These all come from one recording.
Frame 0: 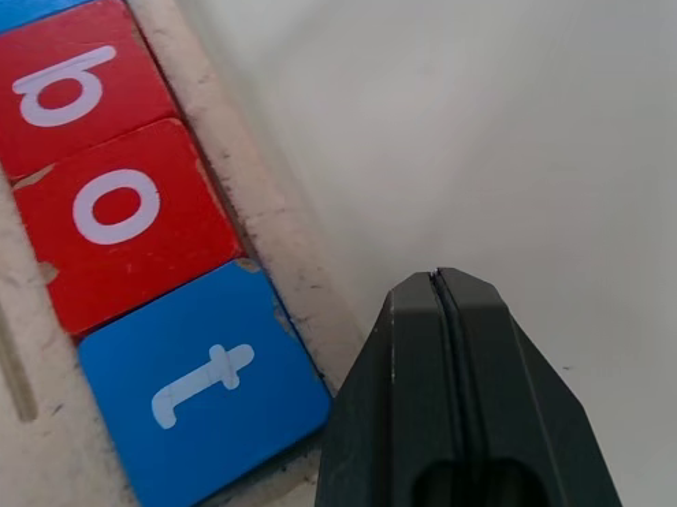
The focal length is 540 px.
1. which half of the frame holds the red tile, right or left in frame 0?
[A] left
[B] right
A
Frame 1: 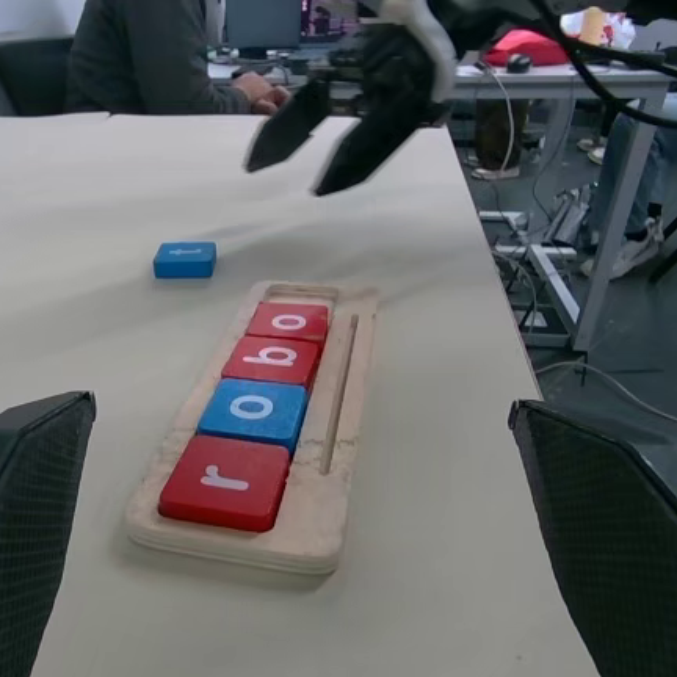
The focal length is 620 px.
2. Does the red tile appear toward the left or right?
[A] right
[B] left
B
